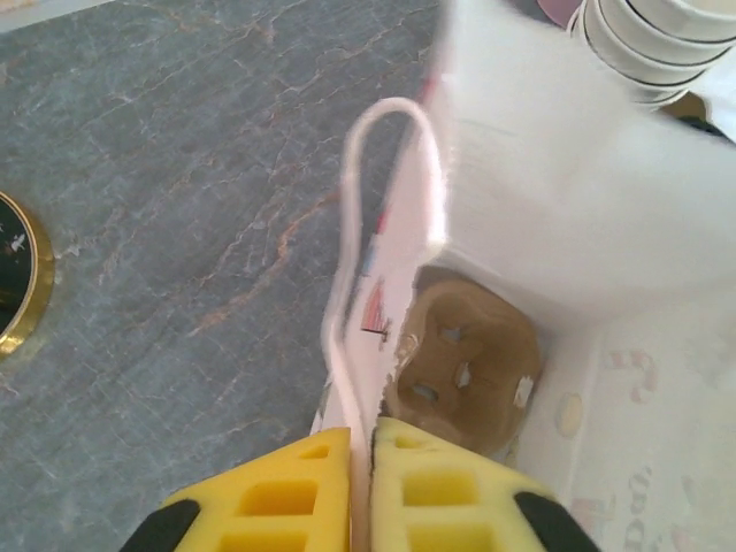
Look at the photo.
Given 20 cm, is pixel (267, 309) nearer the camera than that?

nope

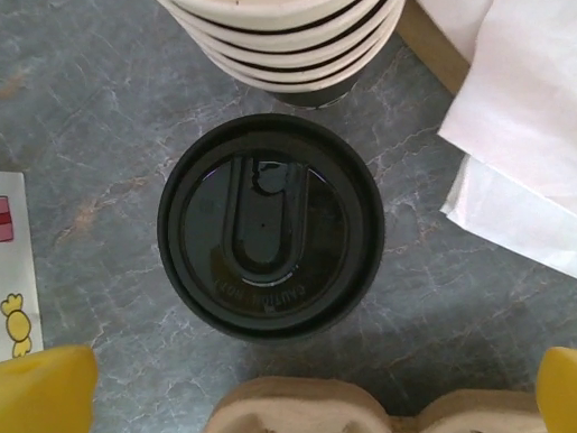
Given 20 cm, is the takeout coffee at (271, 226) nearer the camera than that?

yep

